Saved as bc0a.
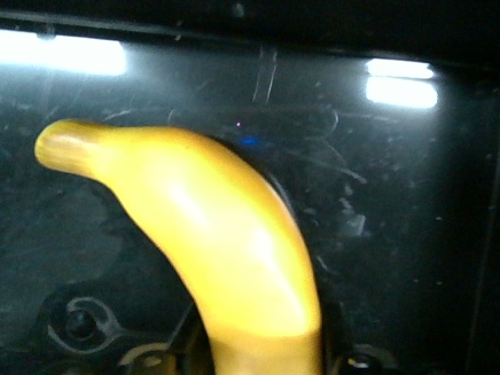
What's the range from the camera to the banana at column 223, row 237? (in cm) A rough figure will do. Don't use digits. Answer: Twelve centimetres.
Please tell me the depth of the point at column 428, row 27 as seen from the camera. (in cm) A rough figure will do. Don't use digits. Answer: Twelve centimetres.
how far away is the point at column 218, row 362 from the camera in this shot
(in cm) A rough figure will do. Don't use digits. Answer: Thirteen centimetres.
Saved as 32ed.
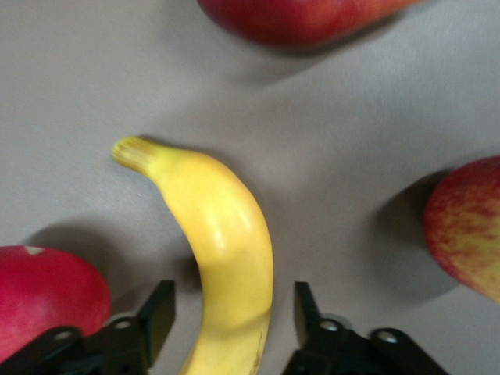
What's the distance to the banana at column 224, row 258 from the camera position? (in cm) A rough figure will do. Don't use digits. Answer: Fourteen centimetres.
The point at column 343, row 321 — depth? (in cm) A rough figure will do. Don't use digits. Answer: Eighteen centimetres.
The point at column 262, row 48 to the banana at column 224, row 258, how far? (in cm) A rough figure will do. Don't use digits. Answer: Eleven centimetres.
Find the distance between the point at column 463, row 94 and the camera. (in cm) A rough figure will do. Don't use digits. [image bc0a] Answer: Fifteen centimetres.
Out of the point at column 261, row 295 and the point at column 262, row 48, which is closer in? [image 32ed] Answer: The point at column 261, row 295.
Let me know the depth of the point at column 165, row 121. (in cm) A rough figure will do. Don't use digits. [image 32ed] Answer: Seventeen centimetres.
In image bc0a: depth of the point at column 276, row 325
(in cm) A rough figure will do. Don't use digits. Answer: Twelve centimetres.
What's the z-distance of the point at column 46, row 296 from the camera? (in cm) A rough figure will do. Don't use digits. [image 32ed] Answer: Twelve centimetres.
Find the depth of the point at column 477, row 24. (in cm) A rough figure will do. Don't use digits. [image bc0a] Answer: Eleven centimetres.
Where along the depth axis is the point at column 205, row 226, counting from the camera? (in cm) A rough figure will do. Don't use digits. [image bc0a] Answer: Twelve centimetres.
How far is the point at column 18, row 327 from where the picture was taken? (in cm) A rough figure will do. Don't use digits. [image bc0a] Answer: Seventeen centimetres.
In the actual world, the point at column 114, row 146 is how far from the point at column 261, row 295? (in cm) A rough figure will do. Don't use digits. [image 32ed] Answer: Eleven centimetres.
